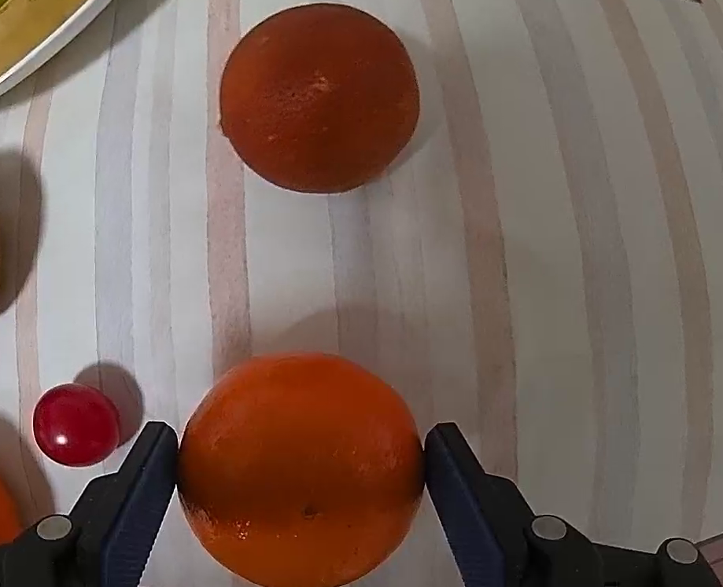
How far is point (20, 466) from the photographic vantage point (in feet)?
0.480

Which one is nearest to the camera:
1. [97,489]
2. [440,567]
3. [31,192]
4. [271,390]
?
[97,489]

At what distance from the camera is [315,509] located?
9.3cm

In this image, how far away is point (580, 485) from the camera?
139 mm

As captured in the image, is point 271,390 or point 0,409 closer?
point 271,390

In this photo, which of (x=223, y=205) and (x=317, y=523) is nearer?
(x=317, y=523)

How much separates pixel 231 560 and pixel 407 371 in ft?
0.246

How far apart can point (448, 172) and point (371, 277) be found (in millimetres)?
43

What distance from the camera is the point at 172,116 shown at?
0.159 metres

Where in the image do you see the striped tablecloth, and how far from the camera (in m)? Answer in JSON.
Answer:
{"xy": [577, 243], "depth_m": 0.148}

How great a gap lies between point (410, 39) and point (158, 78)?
0.095m

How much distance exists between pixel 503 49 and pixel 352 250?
3.72 inches

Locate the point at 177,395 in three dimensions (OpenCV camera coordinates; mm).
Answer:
(-59, 33, 147)

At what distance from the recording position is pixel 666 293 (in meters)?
0.145

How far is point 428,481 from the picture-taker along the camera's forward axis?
4.17 inches

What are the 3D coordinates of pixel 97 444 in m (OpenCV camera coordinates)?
(-0.082, 0.048, 0.131)

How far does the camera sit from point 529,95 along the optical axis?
15.5 cm

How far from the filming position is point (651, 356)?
5.63 inches

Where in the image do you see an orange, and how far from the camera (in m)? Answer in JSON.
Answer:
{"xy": [300, 471], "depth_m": 0.094}

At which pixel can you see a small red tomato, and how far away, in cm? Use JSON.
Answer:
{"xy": [77, 425], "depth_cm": 12.9}
